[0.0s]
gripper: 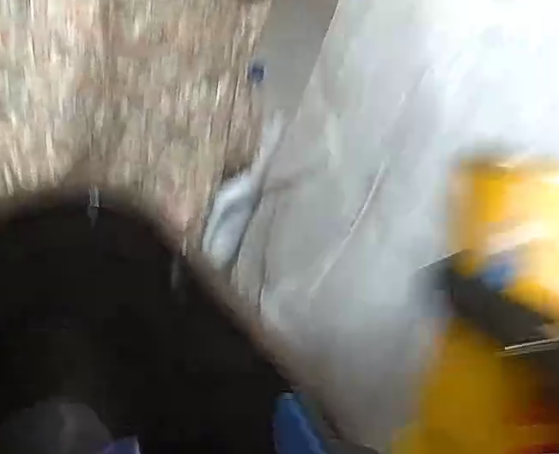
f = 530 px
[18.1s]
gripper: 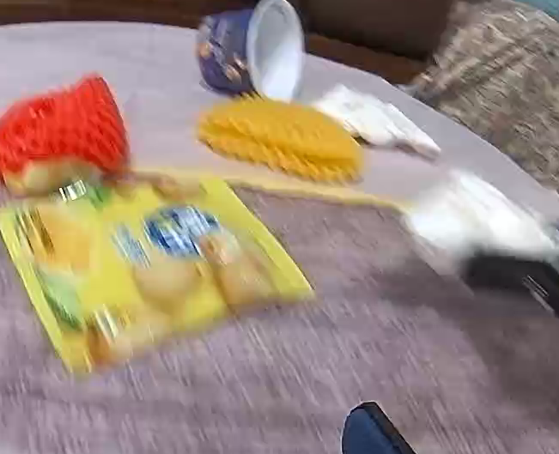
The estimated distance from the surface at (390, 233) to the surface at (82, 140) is 18.6 centimetres.
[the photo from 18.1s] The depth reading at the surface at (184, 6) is 70.1 centimetres.
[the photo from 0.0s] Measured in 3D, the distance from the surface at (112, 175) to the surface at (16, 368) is 32.1 centimetres.
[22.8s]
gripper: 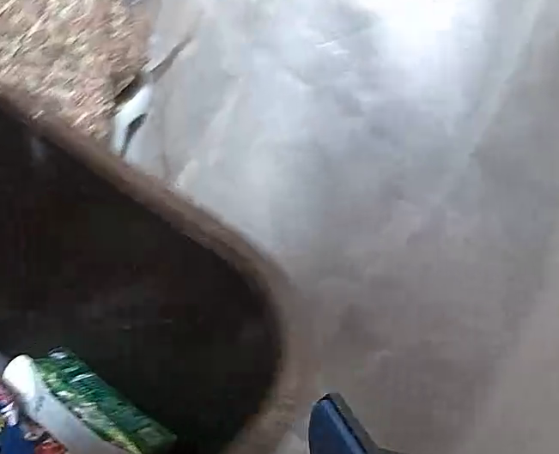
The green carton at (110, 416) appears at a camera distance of 36.2 centimetres.
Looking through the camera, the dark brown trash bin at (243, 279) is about 25.7 centimetres away.
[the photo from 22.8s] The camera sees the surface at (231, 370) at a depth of 29.9 centimetres.
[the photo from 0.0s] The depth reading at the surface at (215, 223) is 82.3 centimetres.
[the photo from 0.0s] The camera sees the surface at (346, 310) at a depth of 43.7 centimetres.
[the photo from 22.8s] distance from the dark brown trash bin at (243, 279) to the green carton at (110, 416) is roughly 18.9 centimetres
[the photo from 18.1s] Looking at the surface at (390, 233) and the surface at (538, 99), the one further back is the surface at (538, 99).
